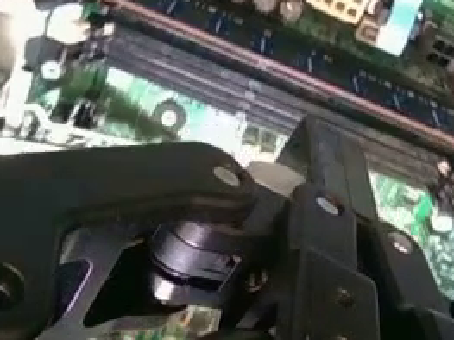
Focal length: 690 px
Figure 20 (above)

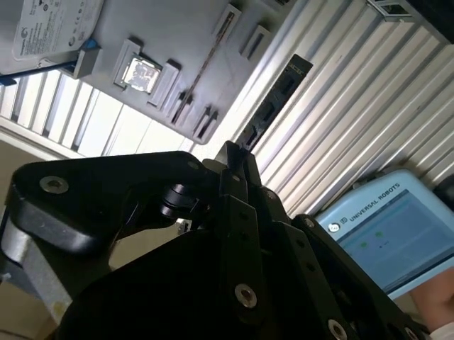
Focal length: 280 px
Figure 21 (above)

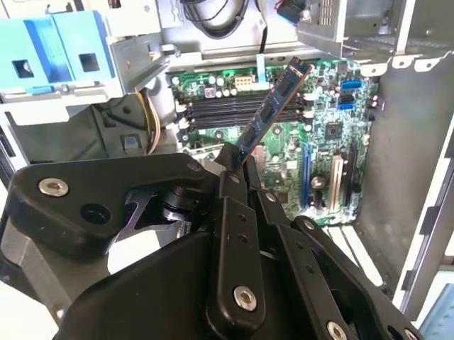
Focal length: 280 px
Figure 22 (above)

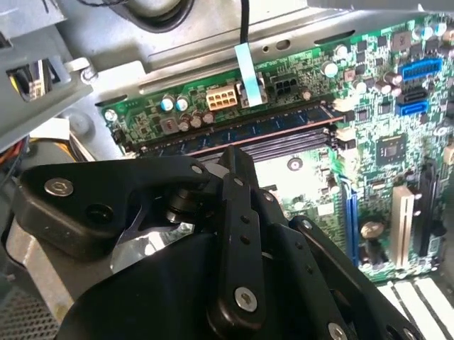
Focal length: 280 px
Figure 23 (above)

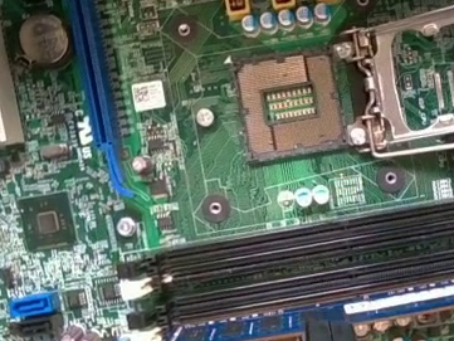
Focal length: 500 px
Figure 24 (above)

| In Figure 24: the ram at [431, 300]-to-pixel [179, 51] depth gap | 41 mm. |
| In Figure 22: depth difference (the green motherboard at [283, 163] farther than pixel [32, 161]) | 161 mm. |
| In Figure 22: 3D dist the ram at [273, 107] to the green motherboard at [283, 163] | 251 mm. |
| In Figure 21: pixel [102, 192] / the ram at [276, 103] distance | 92 mm. |
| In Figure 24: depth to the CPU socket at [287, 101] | 207 mm. |
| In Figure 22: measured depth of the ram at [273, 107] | 138 mm. |
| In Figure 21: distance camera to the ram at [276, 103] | 136 mm. |
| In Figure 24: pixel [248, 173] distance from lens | 211 mm. |
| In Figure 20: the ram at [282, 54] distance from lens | 213 mm. |
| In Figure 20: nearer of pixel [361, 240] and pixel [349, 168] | Pixel [361, 240]. |
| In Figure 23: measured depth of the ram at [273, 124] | 173 mm. |
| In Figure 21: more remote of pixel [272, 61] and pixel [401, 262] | Pixel [401, 262]. |
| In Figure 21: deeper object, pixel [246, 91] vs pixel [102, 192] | Pixel [246, 91]. |
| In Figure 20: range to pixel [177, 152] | 111 mm. |
